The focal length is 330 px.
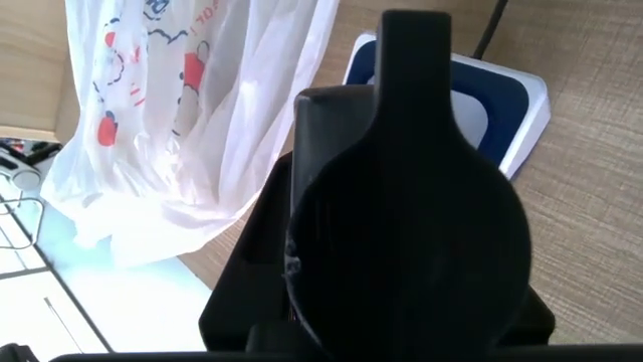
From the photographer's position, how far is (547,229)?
0.181 m

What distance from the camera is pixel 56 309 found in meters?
1.979

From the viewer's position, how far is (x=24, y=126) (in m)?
0.536

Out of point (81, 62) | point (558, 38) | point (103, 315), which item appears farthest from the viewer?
point (103, 315)

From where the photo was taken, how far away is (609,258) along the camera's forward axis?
16.6 cm

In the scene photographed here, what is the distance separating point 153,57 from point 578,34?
0.309 metres

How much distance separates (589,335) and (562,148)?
0.323 ft

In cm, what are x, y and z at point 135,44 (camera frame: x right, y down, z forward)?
(-15.3, -11.1, 26.9)

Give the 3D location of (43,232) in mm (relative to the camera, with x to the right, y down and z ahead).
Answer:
(-1972, 376, 2320)

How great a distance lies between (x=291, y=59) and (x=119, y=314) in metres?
1.987

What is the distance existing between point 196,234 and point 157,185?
0.233ft

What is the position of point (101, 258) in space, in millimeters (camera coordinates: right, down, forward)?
(-1254, 453, 1870)

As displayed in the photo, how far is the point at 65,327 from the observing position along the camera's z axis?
1.929 meters

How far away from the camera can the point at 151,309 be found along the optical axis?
1588 millimetres

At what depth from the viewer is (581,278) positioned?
0.564 ft

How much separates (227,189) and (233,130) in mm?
50

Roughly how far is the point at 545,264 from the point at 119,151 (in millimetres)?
314

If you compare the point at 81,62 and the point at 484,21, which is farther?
the point at 81,62

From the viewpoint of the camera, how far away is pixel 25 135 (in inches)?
21.35

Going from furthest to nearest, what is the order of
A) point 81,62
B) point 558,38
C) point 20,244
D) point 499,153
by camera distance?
1. point 20,244
2. point 81,62
3. point 558,38
4. point 499,153

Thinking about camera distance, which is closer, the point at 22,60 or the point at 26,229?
the point at 22,60

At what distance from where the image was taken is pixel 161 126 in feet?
1.024
